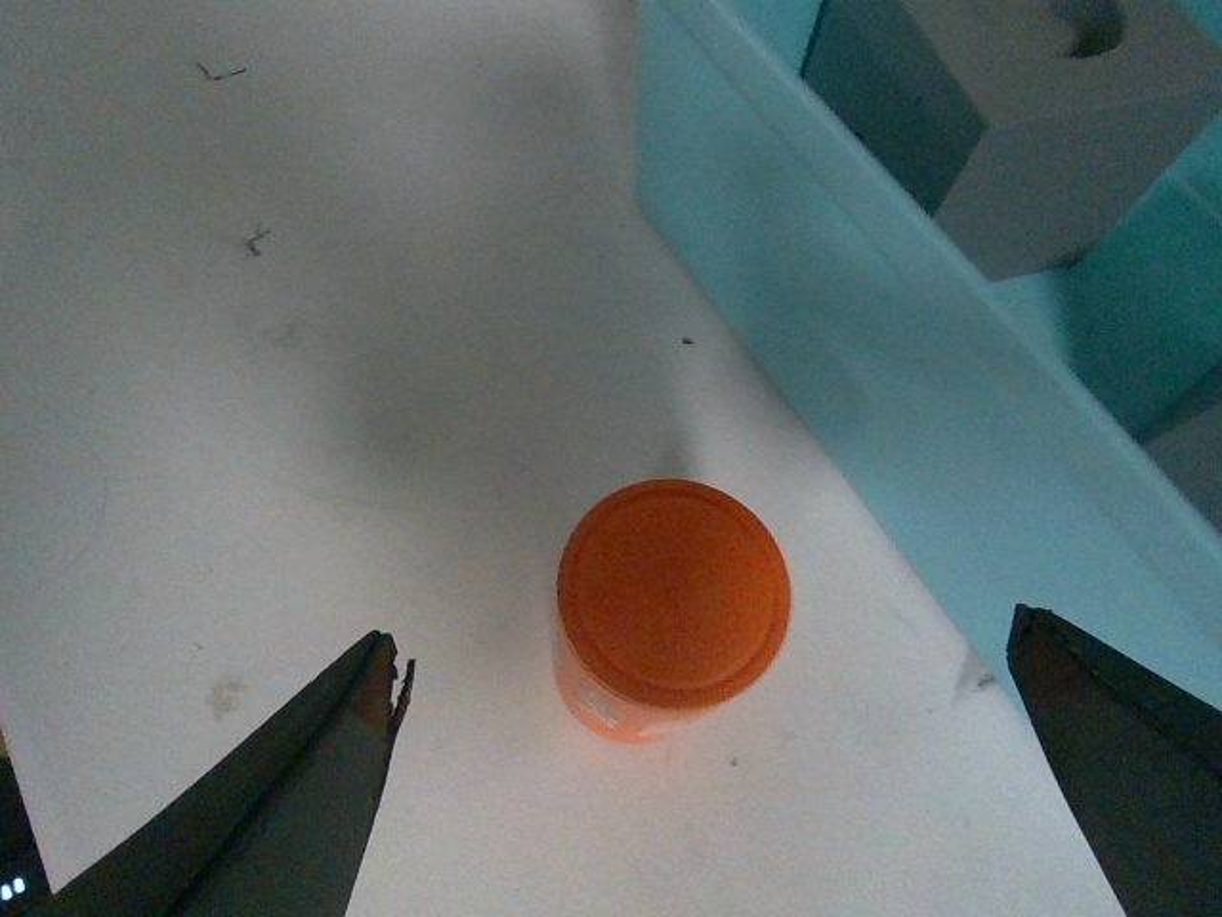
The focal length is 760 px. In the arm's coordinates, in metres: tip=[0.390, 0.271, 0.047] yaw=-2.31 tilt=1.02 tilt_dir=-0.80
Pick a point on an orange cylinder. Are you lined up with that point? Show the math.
Orange cylinder: pixel (673, 587)
Where the gripper would land, going straight down: (626, 702)
Gap right in the picture ~ 0.008 m
Gap up in the picture ~ 0.021 m
Picture right, in the arm's axes = (cos(yaw), sin(yaw)) = (cos(-2.31), sin(-2.31)) = (-0.674, -0.739)
Picture up, in the arm's axes = (-sin(yaw), cos(yaw)) = (0.739, -0.674)
Move = gap right * picture right + gap up * picture up = 0.008 * (-0.674, -0.739) + 0.021 * (0.739, -0.674) = (0.010, -0.020) m
New position = tip + move = (0.390, 0.271) + (0.010, -0.020) = (0.400, 0.251) m
Length of the move = sqrt(0.010**2 + (-0.020)**2) = 0.022 m
Lined up (within 0.02 m)? 0.022 >= 0.02, so no
